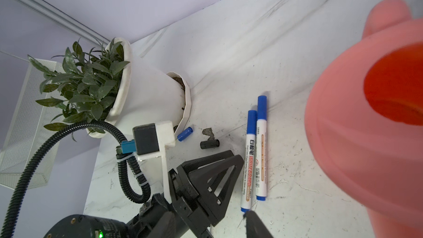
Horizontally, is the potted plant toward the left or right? left
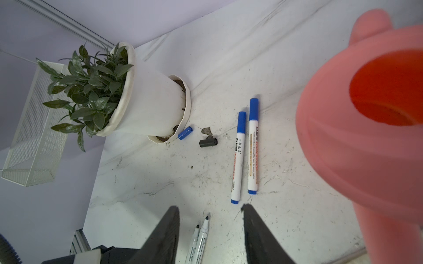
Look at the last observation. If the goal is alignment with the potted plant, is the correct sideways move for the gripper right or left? left
